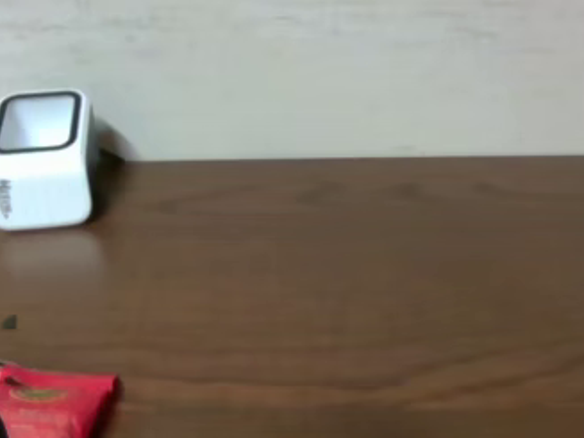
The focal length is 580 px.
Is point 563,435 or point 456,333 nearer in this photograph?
point 563,435

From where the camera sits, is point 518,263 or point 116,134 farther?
point 116,134

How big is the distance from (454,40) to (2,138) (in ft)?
1.375

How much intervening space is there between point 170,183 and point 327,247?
0.639 ft

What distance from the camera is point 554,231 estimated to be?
1.546 feet

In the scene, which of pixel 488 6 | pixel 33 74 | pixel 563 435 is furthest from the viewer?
pixel 33 74

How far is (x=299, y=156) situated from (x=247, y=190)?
0.091m

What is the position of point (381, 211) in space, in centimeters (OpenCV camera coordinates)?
(7.8, -0.6, 51.0)

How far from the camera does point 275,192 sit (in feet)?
1.795

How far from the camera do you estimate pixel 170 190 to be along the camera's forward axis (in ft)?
1.829

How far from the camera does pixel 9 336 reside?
0.372m

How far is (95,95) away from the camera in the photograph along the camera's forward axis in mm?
590

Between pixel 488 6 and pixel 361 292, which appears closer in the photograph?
pixel 361 292

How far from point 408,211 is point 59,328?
0.296m

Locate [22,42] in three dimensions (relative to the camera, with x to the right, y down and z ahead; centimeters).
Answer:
(-26.1, -17.1, 56.7)

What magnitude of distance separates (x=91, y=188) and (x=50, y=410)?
10.55 inches

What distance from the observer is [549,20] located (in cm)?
54.9

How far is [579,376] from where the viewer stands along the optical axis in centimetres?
32.8

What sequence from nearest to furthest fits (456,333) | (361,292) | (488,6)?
(456,333) < (361,292) < (488,6)

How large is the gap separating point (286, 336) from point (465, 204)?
0.766 ft

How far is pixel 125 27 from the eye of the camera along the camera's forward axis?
0.559 meters

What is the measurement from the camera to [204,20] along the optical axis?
0.555 metres

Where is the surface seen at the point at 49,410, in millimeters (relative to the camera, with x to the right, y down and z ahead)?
(-118, 93, 276)
